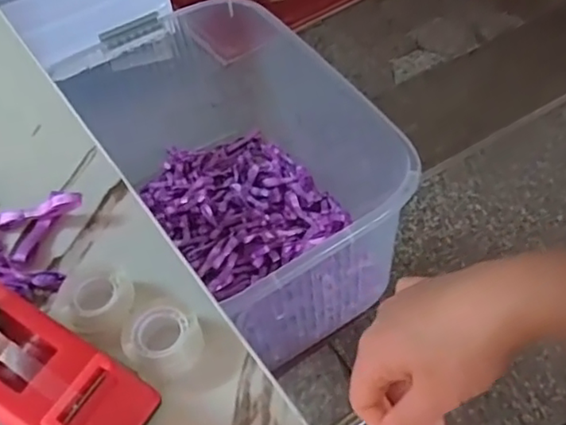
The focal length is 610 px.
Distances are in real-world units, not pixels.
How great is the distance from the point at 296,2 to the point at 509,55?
0.724 meters

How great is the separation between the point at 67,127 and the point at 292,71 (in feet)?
1.851

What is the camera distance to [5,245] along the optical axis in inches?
18.42

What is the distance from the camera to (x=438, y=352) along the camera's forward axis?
28.0 cm

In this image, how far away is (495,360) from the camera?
0.889 ft

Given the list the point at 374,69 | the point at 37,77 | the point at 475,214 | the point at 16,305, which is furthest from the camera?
the point at 374,69

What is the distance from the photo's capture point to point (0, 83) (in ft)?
1.933

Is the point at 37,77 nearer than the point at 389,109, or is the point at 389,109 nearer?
the point at 37,77

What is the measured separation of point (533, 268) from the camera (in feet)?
0.853

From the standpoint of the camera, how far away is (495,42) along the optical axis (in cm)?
178.0

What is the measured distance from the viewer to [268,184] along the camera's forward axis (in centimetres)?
95.7

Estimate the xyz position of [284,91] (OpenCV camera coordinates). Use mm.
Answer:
(2, -213, 1067)

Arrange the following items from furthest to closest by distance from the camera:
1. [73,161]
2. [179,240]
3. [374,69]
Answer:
[374,69], [179,240], [73,161]

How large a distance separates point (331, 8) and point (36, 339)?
1837 millimetres

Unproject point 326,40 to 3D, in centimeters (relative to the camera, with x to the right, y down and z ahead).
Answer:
(13.3, -52.4, 185.1)

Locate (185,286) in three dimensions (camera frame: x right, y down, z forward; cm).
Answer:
(-6.8, 5.2, 43.0)

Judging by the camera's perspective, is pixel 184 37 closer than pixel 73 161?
No

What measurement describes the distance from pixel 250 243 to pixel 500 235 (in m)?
0.714

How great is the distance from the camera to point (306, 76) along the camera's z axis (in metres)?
1.039

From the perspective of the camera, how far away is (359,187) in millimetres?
1077

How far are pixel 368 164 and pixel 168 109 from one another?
87.9 cm

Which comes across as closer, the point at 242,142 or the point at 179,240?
the point at 179,240

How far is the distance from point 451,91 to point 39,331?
4.906 ft
